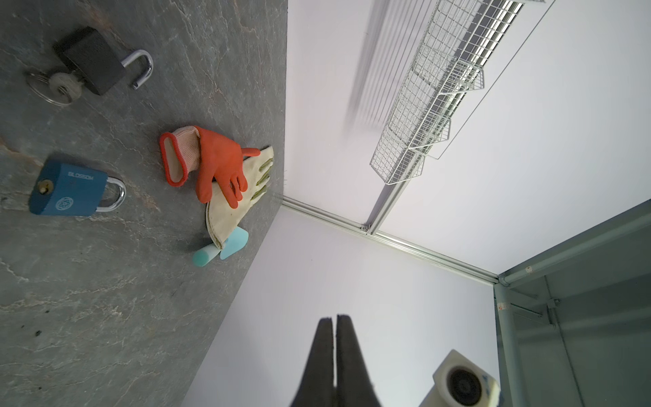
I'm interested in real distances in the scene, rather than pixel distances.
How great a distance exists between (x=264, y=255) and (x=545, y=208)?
0.89 metres

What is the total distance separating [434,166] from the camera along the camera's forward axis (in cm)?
64.8

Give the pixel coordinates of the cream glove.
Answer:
(229, 211)

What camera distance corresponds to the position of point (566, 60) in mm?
406

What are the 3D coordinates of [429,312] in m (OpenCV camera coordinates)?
(0.374, 0.392, 0.857)

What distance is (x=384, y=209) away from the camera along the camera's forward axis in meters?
0.81

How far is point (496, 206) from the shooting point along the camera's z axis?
27.38 inches

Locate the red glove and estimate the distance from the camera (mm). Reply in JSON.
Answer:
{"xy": [217, 161], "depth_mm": 324}

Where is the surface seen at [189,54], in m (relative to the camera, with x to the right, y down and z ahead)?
(-0.157, -0.152, 0.254)

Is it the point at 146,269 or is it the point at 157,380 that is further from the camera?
the point at 157,380

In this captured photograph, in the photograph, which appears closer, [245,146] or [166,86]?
[166,86]

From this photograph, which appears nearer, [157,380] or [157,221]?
[157,221]

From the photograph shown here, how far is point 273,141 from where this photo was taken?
0.60m

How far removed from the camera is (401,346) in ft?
2.54

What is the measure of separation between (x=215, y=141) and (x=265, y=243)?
0.60 m

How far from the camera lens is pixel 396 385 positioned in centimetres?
71.1

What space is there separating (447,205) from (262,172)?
23.06 inches

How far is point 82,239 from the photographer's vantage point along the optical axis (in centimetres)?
20.5

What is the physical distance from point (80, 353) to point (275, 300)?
55.2 cm
